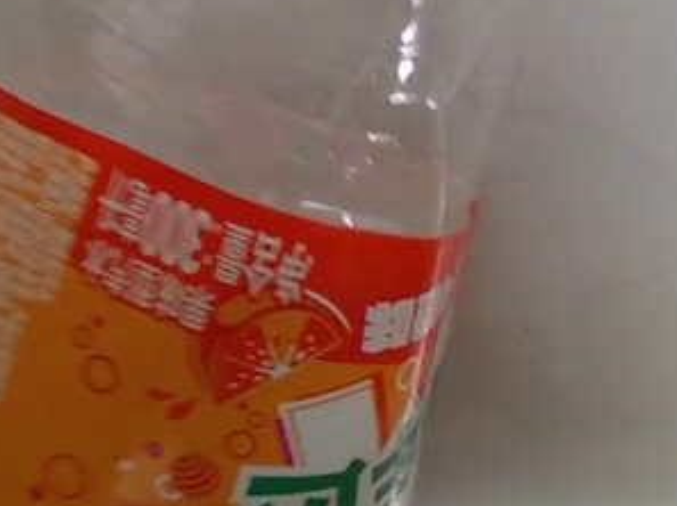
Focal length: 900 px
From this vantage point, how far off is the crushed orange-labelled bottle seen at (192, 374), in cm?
Approx. 7.7cm.
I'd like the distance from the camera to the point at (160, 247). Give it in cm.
Approx. 7.5cm.
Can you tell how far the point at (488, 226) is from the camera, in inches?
Approx. 5.0in.
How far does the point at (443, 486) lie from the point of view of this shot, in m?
Approx. 0.132m.
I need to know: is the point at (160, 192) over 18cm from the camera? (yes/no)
No.
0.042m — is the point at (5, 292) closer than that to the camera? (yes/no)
No.
